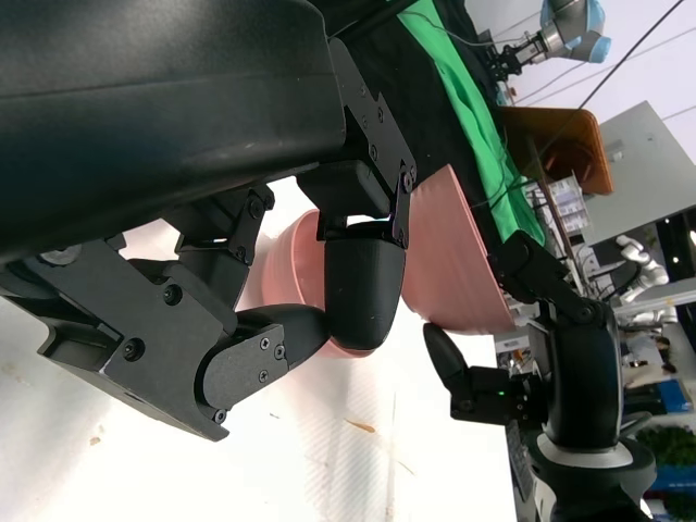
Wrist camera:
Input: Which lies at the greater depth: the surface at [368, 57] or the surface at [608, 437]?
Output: The surface at [368, 57].
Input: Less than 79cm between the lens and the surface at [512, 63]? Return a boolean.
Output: False
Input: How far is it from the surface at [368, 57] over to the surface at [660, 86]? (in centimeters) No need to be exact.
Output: 163cm.
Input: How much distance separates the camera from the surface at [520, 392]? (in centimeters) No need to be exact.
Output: 28cm.
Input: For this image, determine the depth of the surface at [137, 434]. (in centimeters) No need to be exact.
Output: 21cm.
